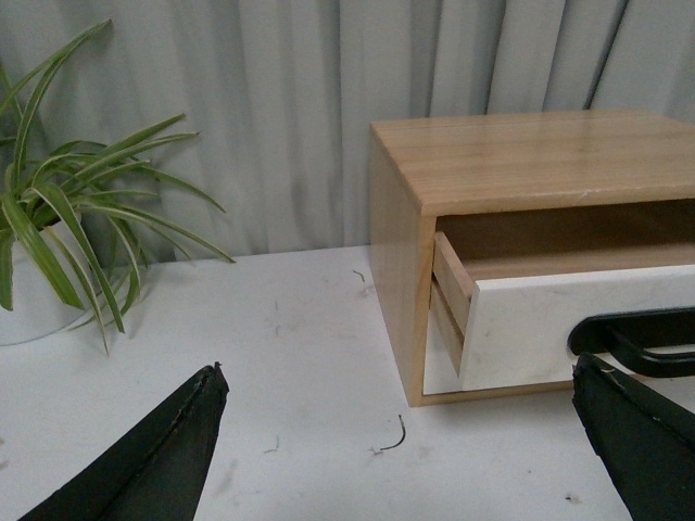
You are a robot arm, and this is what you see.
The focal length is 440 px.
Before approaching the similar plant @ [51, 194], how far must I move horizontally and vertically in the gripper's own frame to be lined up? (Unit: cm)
28.6 cm left, 7.4 cm down.
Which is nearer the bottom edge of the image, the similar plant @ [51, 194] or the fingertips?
The fingertips.
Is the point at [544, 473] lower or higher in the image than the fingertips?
Lower.
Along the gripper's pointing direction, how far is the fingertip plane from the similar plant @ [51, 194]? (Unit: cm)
About 30.6 cm.
